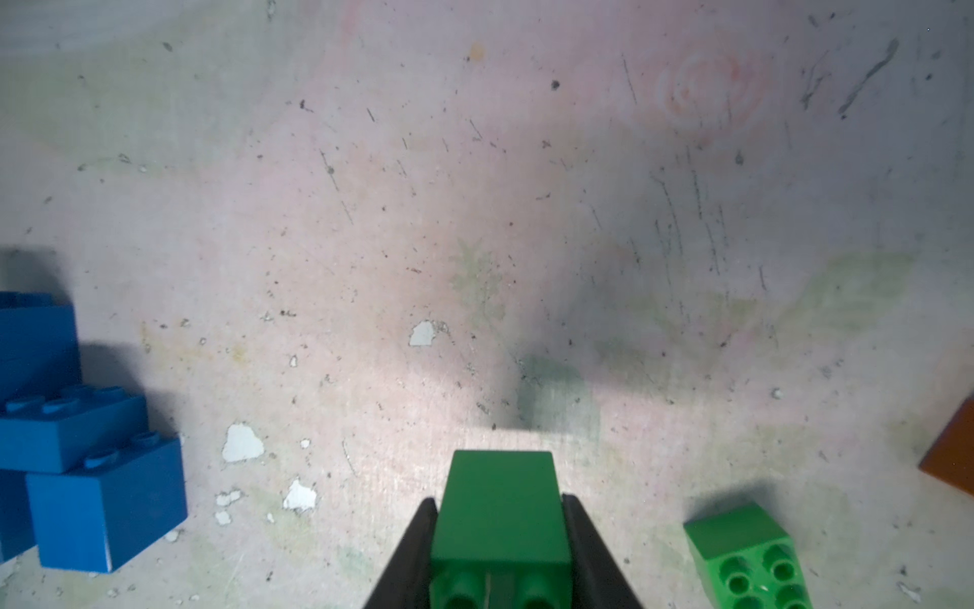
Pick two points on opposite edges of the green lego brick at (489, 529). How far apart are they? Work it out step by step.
Real span ≈ 2.9 cm
Opposite edges: (435, 529), (566, 529)
Apparent span = 566 - 435 = 131 px
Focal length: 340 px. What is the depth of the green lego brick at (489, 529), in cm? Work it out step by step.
Distance = focal length * real span / apparent span = 340 * 2.9 / 131 = 7.5 cm
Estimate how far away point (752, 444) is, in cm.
14.0
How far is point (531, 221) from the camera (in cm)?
13.9
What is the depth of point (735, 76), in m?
0.13
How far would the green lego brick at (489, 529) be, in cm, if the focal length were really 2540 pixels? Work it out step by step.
Distance = focal length * real span / apparent span = 2540 * 2.9 / 131 = 56.2 cm
